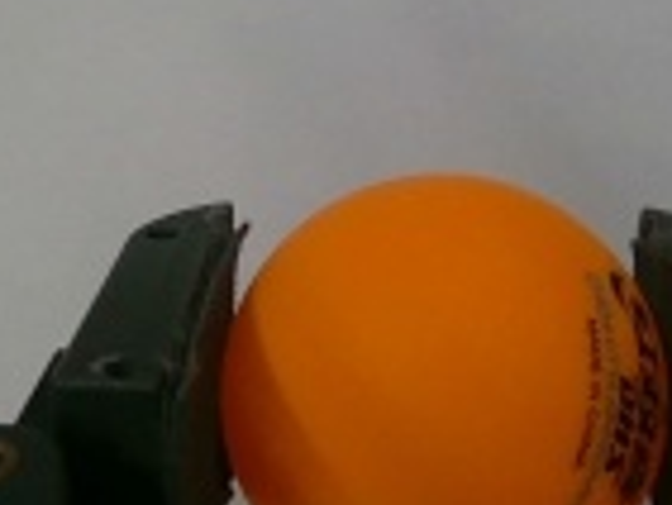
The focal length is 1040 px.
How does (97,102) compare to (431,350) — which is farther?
(97,102)

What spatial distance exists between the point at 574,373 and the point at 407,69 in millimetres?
116

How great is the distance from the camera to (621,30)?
0.593 feet

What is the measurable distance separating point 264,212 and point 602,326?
101 mm

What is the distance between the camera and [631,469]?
2.82 inches

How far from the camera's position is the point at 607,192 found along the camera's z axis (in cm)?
16.7

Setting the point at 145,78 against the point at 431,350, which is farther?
the point at 145,78

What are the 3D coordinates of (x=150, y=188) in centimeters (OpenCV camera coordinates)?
(-3.1, -1.1, 17.0)

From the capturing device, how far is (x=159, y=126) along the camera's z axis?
175 mm

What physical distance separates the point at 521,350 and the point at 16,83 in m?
0.135

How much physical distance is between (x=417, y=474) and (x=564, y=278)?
0.67 inches

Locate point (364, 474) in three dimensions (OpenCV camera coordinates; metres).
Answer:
(0.002, 0.015, 0.069)

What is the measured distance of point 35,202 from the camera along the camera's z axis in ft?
0.557

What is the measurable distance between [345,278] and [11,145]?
0.387 feet

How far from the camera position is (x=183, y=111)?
0.579ft

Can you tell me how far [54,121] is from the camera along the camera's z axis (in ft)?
0.580

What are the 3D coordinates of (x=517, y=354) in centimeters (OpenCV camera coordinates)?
(1.2, 0.7, 6.9)

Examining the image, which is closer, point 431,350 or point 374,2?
point 431,350

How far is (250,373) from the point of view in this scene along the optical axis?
75mm

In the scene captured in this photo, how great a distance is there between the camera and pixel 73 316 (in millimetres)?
161

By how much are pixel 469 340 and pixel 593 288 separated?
0.011 m
